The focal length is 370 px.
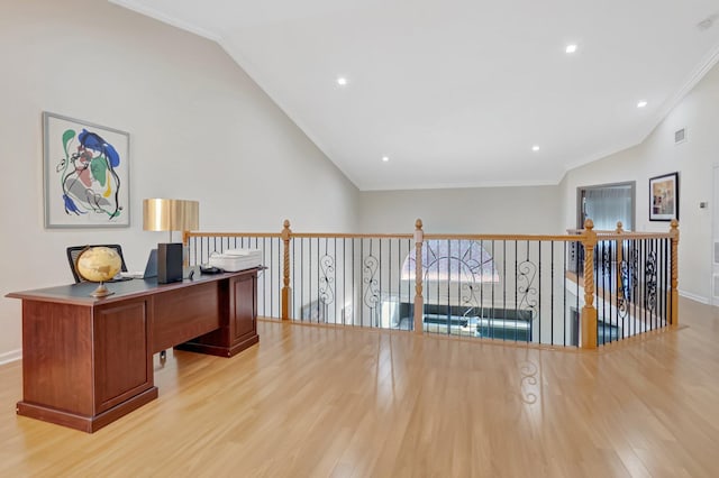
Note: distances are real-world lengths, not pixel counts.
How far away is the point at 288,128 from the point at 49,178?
13.3ft

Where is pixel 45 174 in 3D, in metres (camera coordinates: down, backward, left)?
(-0.58, -3.32, 2.80)

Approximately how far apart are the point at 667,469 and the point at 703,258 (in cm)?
488

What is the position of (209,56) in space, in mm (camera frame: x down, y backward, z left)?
(-2495, -5090, 2050)

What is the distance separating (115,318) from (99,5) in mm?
3403

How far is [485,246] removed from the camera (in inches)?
392

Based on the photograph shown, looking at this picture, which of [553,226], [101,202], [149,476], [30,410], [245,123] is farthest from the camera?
[553,226]

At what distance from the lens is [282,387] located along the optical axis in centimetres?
266

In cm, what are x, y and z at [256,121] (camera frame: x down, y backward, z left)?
(-190, -603, 166)

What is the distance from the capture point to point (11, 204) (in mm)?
3113

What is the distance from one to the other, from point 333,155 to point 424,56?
387cm

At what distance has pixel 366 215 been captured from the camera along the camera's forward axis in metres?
10.9

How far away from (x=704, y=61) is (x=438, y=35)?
356 cm

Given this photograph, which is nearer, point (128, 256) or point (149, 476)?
point (149, 476)

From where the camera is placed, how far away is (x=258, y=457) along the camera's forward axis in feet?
6.09

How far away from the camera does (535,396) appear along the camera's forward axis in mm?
2486

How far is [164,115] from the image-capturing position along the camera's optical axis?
4.50m

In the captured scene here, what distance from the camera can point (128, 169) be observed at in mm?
4074

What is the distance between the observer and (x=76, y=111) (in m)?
3.58

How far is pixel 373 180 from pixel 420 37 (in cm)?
555

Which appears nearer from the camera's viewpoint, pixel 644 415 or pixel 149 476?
pixel 149 476

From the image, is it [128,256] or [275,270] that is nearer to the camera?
[128,256]

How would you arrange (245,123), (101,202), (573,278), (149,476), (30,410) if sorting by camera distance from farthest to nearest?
(573,278) → (245,123) → (101,202) → (30,410) → (149,476)
